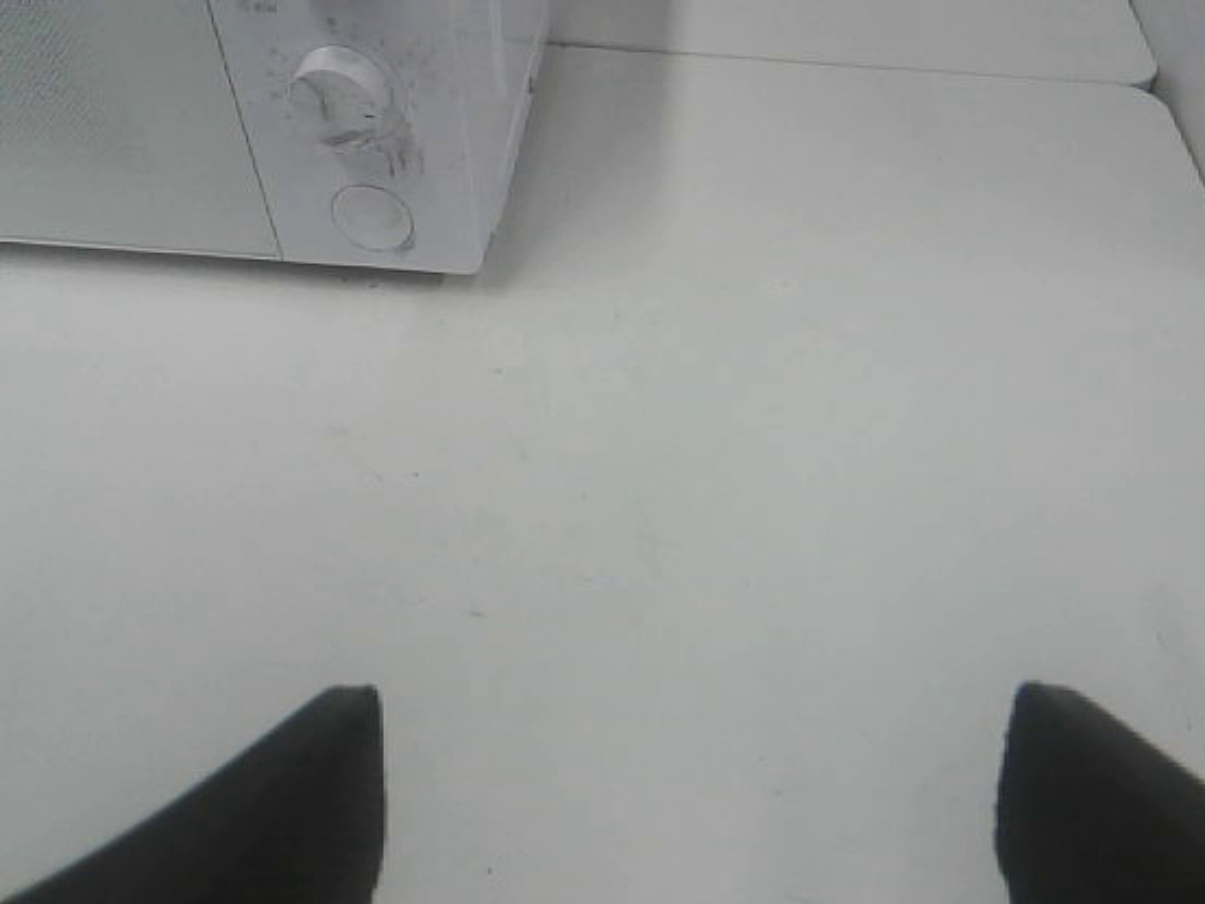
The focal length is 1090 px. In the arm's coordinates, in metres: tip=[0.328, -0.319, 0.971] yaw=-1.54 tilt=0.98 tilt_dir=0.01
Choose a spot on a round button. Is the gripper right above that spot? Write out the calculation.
Round button: at (371, 216)
Going straight down, the gripper lands: below the image
Error right in the image ≈ -0.130 m
Error up in the image ≈ 0.337 m
Image right, in the arm's axes = (cos(yaw), sin(yaw)) = (cos(-1.54), sin(-1.54)) = (0.031, -1.000)
Image up, in the arm's axes = (-sin(yaw), cos(yaw)) = (1.000, 0.031)
Move = error right × image right + error up × image up = -0.130 × (0.031, -1.000) + 0.337 × (1.000, 0.031) = (0.333, 0.140) m
Target = tip + move = (0.328, -0.319) + (0.333, 0.140) = (0.661, -0.179) m
Length of the move = √(0.333² + 0.140²) = 0.361 m
Lined up (within 0.02 m)? 0.361 ≥ 0.02, so no
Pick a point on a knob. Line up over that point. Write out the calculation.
Knob: at (341, 88)
Going straight down, the gripper lands: below the image
Error right in the image ≈ -0.126 m
Error up in the image ≈ 0.326 m
Image right, in the arm's axes = (cos(yaw), sin(yaw)) = (cos(-1.54), sin(-1.54)) = (0.031, -1.000)
Image up, in the arm's axes = (-sin(yaw), cos(yaw)) = (1.000, 0.031)
Move = error right × image right + error up × image up = -0.126 × (0.031, -1.000) + 0.326 × (1.000, 0.031) = (0.322, 0.136) m
Target = tip + move = (0.328, -0.319) + (0.322, 0.136) = (0.650, -0.183) m
Length of the move = √(0.322² + 0.136²) = 0.350 m
Lined up before moving (within 0.02 m)? 0.350 ≥ 0.02, so no
